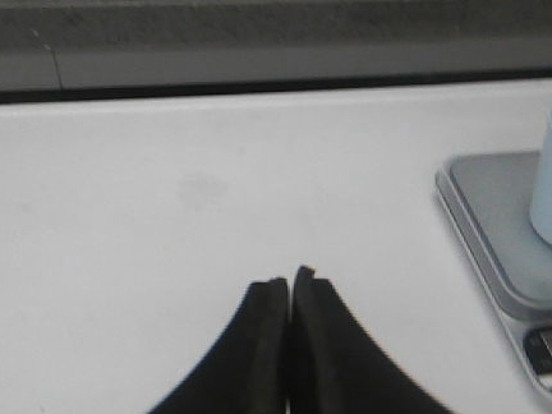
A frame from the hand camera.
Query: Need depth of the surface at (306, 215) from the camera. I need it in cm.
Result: Around 49.2 cm
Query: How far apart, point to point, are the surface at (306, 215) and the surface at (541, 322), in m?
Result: Around 0.184 m
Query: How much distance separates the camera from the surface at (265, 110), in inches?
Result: Around 23.4 in
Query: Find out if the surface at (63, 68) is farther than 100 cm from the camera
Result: Nope
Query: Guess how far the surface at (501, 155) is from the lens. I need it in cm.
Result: Around 49.5 cm
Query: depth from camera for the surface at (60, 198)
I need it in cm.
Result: Around 49.7 cm
